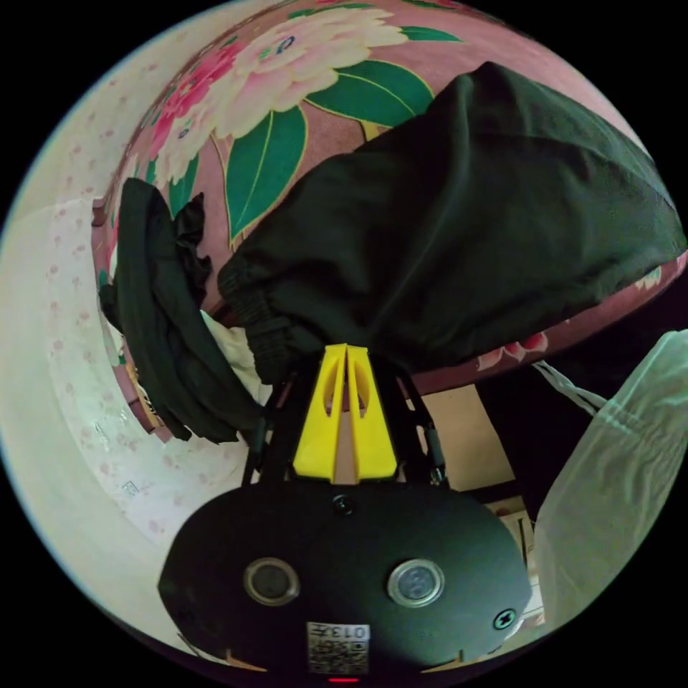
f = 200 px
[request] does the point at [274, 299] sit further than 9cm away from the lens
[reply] Yes.
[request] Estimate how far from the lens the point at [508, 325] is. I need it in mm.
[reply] ~167mm.
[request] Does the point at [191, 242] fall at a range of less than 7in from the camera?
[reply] No.
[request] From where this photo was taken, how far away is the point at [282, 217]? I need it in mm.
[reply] ~151mm.
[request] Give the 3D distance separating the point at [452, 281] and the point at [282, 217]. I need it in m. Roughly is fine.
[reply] ~0.17m.
